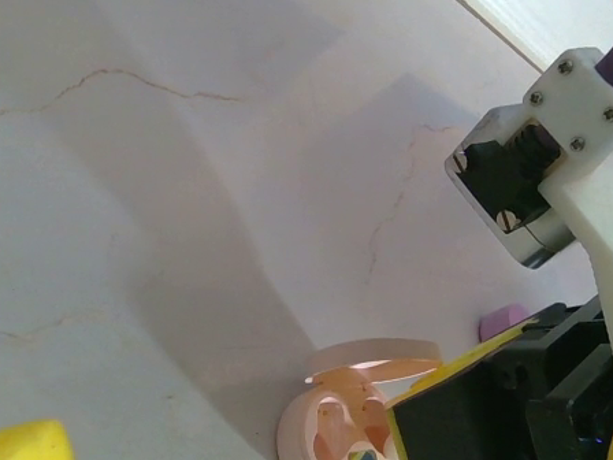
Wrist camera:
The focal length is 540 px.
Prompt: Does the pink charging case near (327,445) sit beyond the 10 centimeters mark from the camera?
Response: Yes

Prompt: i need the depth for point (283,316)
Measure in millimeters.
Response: 227 millimeters

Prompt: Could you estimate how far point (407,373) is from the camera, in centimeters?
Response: 21.2 centimeters

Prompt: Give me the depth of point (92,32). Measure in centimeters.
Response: 22.2 centimeters

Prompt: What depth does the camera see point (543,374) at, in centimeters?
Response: 12.9 centimeters

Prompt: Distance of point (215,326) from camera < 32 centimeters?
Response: Yes

